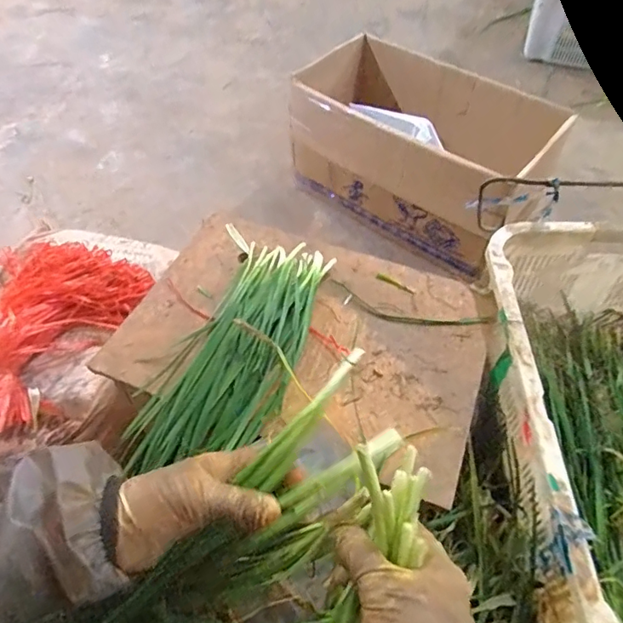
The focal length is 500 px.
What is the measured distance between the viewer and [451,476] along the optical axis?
61.1cm

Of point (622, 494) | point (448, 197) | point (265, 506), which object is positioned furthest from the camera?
point (448, 197)

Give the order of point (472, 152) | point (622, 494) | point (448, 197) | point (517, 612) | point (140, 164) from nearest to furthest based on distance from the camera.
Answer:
point (517, 612) < point (622, 494) < point (448, 197) < point (472, 152) < point (140, 164)

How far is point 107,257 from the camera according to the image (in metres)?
1.011

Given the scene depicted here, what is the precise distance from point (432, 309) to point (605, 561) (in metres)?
0.424

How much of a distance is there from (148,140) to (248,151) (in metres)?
0.374

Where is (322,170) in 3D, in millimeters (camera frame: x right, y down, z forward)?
(29, -380, 1341)

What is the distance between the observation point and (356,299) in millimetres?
796

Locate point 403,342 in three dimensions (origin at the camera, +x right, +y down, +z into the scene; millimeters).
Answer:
(138, 47, 744)

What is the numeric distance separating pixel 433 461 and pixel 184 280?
48.5 centimetres

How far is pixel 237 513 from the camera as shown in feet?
1.053

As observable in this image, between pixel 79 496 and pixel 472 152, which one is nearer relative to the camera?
pixel 79 496

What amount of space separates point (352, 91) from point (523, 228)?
2.573ft

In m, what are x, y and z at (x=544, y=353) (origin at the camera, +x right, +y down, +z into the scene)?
(0.404, 0.073, 0.864)

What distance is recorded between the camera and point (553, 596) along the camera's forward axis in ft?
1.993

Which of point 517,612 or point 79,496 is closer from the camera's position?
point 79,496

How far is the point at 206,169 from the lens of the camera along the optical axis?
5.512ft

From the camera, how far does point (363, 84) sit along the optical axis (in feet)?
4.566

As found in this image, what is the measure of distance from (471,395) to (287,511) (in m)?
0.418

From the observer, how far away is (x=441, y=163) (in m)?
1.086

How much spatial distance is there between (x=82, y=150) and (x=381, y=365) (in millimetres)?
1546

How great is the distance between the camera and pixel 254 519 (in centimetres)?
31.9

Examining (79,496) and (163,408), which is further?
(163,408)
